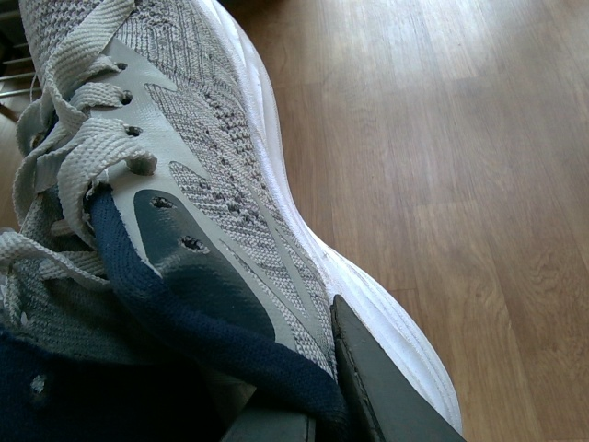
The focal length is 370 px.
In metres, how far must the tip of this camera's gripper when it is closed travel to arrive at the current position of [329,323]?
0.017

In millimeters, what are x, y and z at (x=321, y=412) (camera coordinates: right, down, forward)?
(5, 31, 61)

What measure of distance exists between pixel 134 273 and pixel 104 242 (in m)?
0.010

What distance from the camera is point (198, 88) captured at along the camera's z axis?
0.113 m

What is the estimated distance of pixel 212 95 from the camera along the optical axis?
0.115m

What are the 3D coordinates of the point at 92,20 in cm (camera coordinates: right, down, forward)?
(-6.3, -6.4, 11.3)

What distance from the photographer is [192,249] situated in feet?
0.223

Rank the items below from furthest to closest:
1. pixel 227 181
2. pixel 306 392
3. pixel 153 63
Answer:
pixel 153 63
pixel 227 181
pixel 306 392

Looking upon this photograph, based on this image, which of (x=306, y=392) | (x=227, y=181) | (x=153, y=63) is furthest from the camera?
(x=153, y=63)

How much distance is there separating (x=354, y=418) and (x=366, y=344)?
0.58 inches

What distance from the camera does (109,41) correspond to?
113 mm

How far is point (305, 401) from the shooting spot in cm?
6.2

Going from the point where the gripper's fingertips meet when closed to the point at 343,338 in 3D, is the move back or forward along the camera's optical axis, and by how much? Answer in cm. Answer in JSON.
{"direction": "back", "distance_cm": 2.2}

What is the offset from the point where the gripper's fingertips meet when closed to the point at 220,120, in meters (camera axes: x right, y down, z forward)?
(-0.030, -0.054, 0.008)

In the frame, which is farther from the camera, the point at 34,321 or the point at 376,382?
the point at 34,321

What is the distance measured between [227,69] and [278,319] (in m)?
0.097

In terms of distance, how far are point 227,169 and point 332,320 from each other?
0.045m

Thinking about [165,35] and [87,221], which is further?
[165,35]

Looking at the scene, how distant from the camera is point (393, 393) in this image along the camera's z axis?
64 millimetres

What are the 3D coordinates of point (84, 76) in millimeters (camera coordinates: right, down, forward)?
(-59, -42, 102)

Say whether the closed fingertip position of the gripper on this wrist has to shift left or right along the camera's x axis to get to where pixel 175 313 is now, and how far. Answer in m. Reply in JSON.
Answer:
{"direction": "left", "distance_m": 0.027}

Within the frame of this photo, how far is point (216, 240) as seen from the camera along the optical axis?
0.241ft

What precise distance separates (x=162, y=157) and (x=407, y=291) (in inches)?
18.72

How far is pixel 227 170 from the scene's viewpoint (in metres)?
0.093

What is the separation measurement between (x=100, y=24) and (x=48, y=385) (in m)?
0.106

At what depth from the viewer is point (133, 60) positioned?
0.359 feet
